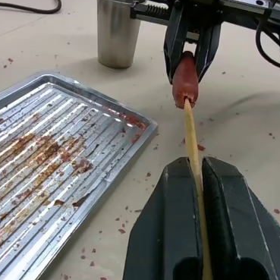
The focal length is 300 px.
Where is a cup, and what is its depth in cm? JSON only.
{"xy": [117, 29], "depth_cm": 36.2}
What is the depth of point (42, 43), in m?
0.405
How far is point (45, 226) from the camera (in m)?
0.190
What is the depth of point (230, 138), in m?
0.305
